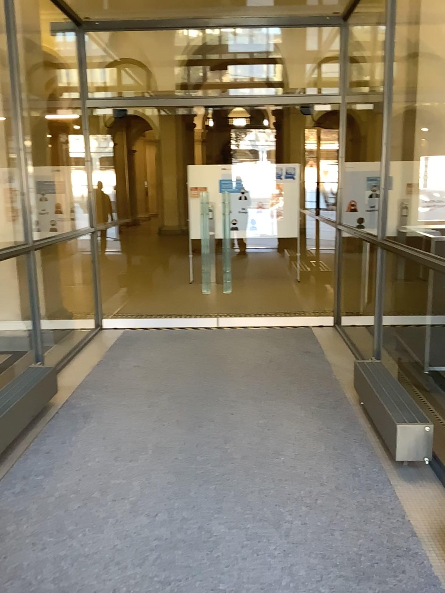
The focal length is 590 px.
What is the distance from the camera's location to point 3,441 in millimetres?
3433

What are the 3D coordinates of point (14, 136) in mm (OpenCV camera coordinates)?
(-1584, -1219, 4537)

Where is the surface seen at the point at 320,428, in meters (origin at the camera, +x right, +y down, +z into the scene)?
(0.64, 0.86, 3.81)

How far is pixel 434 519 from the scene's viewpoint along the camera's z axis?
2702mm

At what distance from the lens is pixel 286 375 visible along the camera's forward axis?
16.0 ft

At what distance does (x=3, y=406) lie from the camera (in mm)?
3598

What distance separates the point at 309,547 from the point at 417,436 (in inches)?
37.8

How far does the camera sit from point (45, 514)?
2858mm

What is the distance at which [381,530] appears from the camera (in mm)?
2648

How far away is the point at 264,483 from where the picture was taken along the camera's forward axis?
10.2 feet

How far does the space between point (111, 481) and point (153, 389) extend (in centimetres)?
144

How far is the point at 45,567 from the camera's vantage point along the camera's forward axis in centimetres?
246

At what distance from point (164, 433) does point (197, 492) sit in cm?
79

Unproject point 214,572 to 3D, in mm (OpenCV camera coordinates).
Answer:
(-32, 1132, 2399)

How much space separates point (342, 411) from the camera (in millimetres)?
4097
